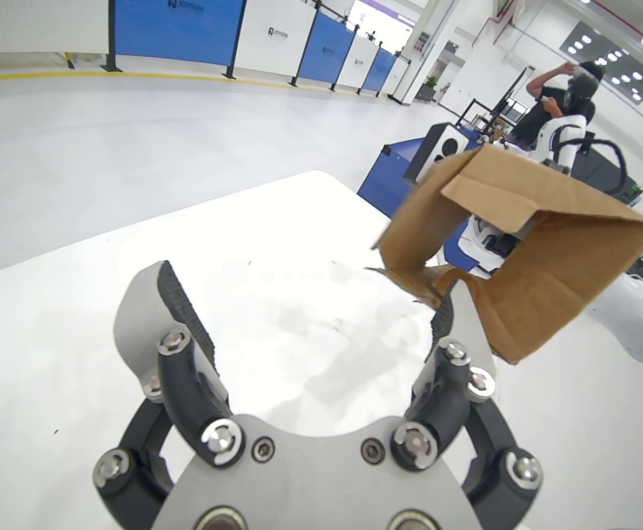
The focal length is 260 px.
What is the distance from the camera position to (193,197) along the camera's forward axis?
1476 millimetres

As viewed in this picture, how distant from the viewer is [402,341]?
0.424m

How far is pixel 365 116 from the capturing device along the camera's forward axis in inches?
178.18

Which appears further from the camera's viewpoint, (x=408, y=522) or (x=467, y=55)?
(x=467, y=55)

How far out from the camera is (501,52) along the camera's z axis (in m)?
5.000

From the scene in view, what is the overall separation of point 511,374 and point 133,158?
2.758 meters

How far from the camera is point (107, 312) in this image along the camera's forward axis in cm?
27.0

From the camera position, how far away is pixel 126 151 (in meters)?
1.506

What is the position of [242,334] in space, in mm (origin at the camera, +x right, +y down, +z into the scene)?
(-99, 88, 319)

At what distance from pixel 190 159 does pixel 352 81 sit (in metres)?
4.640

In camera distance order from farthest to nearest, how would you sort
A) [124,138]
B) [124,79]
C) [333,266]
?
[124,79] → [124,138] → [333,266]

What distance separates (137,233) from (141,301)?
34.0 cm

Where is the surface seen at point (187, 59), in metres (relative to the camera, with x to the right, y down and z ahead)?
(-1.467, -2.260, 2.722)

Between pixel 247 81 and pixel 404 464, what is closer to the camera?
pixel 404 464

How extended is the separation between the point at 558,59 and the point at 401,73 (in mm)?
2978

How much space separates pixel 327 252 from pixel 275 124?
2.715 metres

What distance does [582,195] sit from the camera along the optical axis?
96 millimetres

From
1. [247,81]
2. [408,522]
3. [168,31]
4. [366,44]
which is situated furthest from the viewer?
[366,44]

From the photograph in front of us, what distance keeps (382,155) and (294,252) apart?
45.0cm

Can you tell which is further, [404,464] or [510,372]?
[510,372]

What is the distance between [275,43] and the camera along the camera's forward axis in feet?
11.232

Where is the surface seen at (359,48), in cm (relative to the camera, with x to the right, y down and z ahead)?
(69.3, -393.2, 462.1)

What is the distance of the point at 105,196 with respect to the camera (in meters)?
1.219
